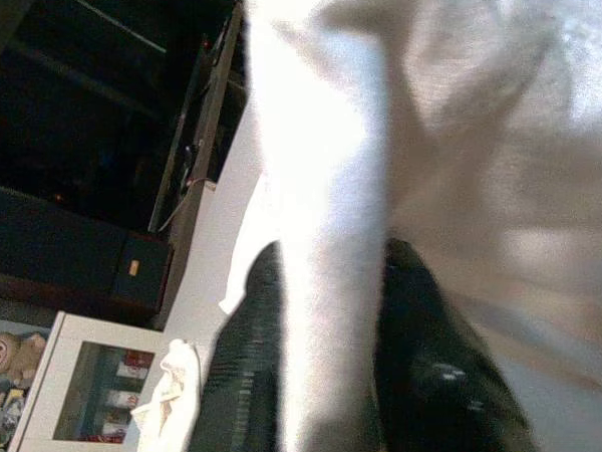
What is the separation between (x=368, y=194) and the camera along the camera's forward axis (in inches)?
2.29

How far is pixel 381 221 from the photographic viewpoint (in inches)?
2.38

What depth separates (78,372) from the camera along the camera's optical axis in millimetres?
1112

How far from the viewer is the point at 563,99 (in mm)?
71

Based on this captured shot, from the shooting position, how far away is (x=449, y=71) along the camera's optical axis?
0.06 meters

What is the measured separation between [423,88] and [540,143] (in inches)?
1.08

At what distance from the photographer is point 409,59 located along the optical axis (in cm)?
6.3

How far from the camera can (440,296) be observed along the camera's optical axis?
2.70 inches

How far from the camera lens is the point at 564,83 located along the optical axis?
7.1 centimetres

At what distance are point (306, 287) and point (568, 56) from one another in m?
0.06

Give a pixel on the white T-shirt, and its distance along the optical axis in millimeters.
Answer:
(326,236), 58 millimeters

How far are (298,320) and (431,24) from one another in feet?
0.16

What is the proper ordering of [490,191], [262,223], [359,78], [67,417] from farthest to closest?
[67,417] → [262,223] → [490,191] → [359,78]

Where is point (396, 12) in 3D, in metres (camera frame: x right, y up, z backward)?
(0.014, 0.032, -0.061)

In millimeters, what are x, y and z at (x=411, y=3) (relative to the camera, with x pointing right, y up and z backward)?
(17, 33, -61)

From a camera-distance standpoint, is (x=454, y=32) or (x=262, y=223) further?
(x=262, y=223)

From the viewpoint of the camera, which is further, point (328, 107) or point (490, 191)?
point (490, 191)

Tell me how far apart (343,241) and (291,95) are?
2.3cm
